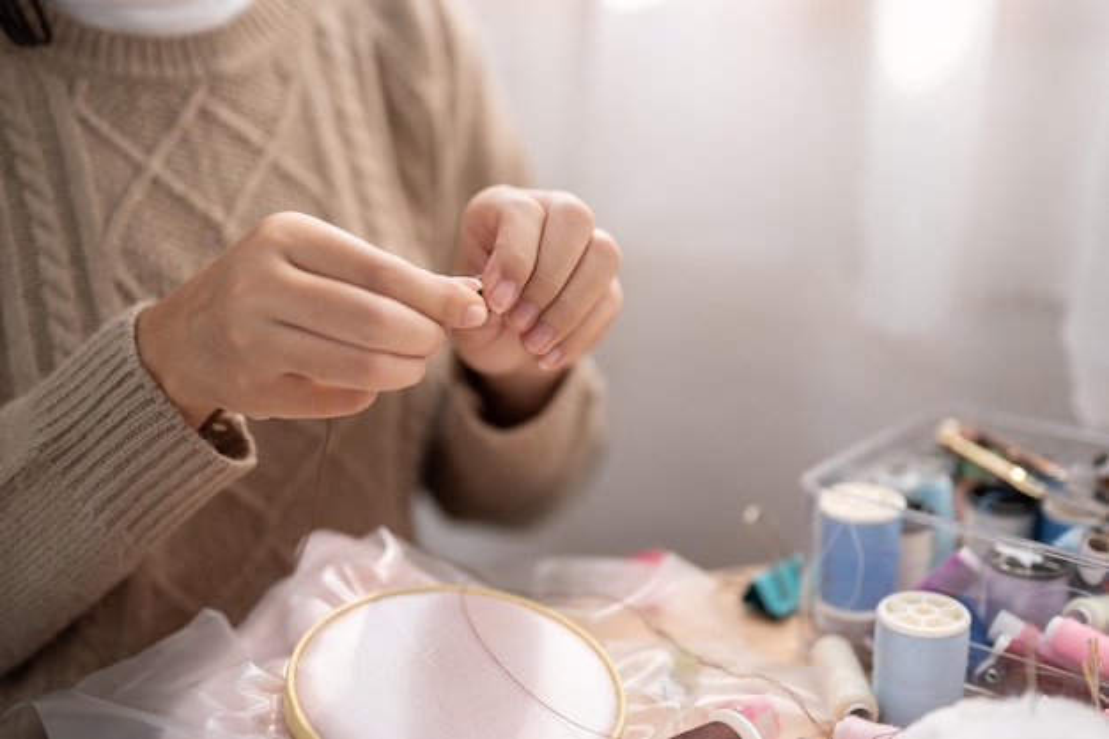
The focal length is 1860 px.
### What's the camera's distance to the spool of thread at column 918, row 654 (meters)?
Around 0.790 meters.

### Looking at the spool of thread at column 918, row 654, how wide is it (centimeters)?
I'd estimate 4.0 centimeters.

